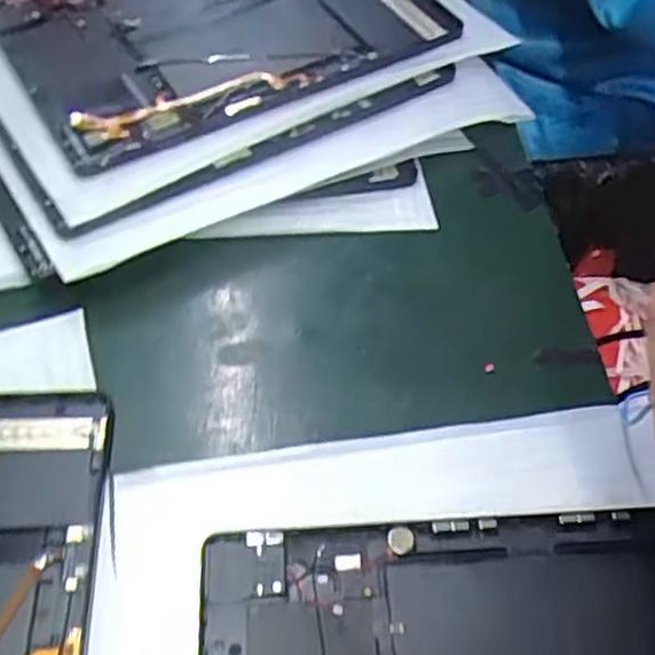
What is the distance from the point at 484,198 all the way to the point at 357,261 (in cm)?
8.4

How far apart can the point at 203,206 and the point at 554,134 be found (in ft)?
1.587

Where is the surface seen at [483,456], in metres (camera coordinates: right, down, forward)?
(0.064, 0.053, 0.323)

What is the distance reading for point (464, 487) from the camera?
1.035 ft

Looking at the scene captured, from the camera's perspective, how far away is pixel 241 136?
1.292 ft

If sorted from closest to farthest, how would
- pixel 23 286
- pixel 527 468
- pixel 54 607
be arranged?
1. pixel 54 607
2. pixel 527 468
3. pixel 23 286

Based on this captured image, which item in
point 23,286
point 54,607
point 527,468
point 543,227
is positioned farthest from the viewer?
point 543,227

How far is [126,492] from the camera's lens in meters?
0.309

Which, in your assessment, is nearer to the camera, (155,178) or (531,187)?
(155,178)

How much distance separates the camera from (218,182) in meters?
0.384

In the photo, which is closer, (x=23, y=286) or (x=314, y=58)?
(x=23, y=286)

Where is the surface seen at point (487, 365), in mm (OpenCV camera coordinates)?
(72, 17, 352)

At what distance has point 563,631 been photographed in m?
0.284

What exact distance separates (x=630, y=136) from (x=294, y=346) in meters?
0.522

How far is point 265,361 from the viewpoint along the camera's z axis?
35.4cm

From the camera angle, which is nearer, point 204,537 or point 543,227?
point 204,537

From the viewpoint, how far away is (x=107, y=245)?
1.172ft

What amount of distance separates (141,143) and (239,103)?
5.6cm

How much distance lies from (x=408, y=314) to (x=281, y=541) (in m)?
0.125

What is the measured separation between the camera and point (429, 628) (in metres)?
0.283

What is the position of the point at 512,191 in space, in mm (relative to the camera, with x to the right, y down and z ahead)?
(99, -73, 421)

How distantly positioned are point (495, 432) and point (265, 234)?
0.475ft

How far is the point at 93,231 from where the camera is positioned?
0.358 m
